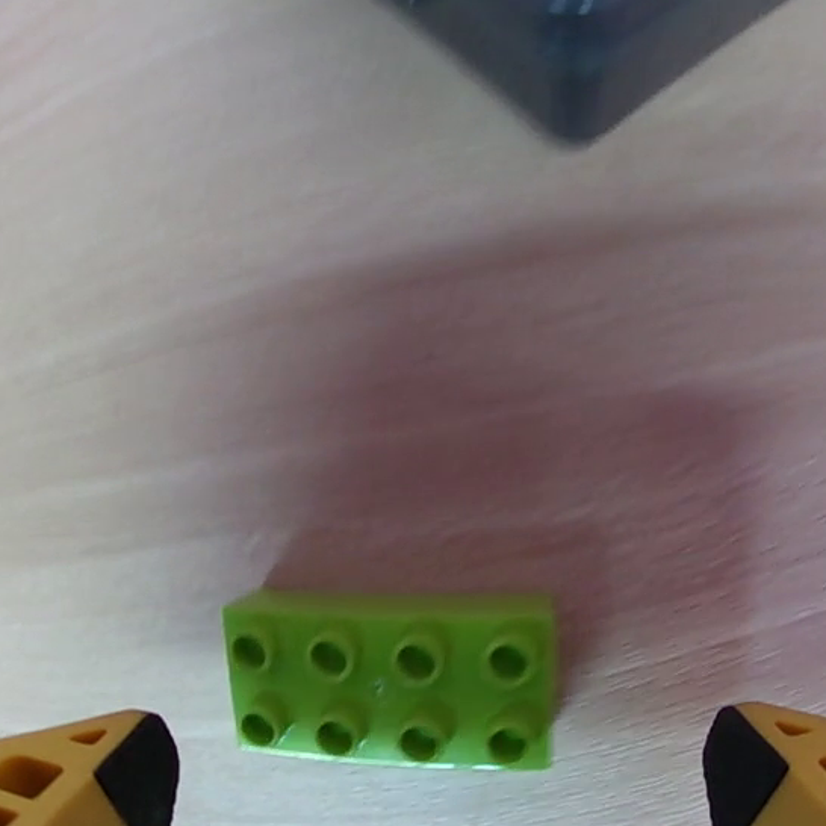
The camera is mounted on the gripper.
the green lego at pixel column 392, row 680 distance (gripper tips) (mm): 21
